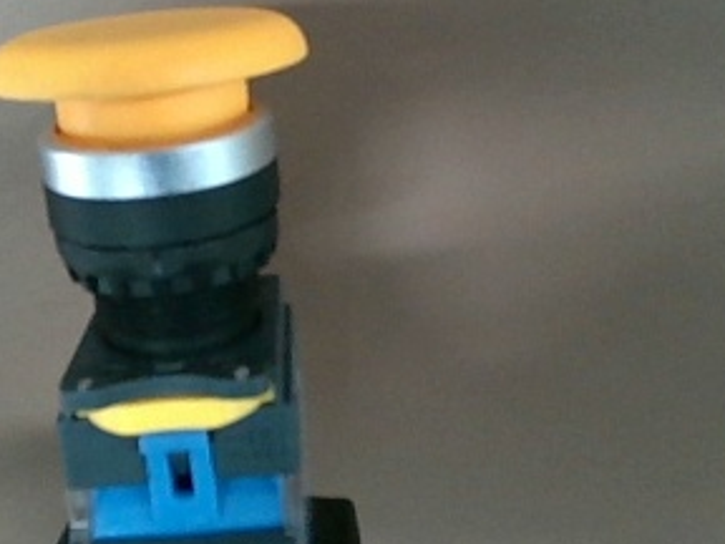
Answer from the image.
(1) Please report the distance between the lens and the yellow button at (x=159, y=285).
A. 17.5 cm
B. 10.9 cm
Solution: B. 10.9 cm
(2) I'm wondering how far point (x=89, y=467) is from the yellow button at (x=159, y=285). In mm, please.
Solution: 24 mm
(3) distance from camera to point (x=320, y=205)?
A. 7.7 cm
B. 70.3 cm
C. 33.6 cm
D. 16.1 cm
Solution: D. 16.1 cm
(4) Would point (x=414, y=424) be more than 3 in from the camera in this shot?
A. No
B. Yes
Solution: B. Yes
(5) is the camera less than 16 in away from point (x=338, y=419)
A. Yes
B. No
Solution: A. Yes
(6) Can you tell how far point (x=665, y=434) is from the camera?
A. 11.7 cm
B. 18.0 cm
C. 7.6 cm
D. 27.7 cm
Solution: B. 18.0 cm
